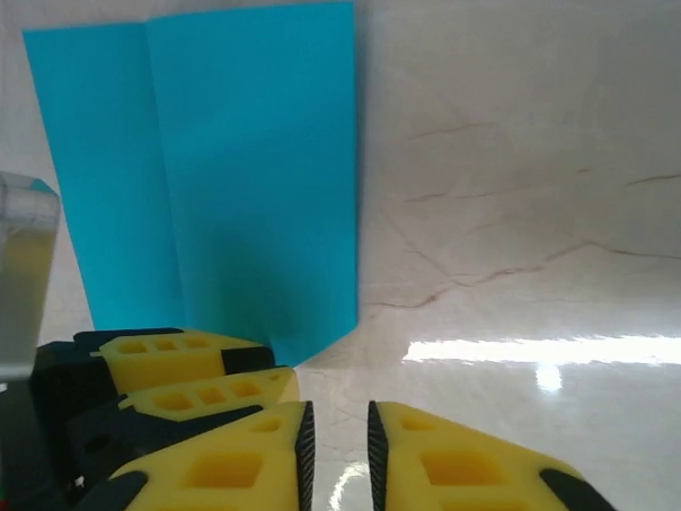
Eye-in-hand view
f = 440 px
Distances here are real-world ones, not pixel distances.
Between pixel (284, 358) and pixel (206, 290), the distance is 46 millimeters.
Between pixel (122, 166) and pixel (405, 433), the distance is 178 millimeters.
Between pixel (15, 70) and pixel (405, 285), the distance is 233 millimeters.
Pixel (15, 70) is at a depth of 225 millimeters.
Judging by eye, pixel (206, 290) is 192 millimeters from the camera.
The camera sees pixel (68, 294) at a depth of 283 millimeters.
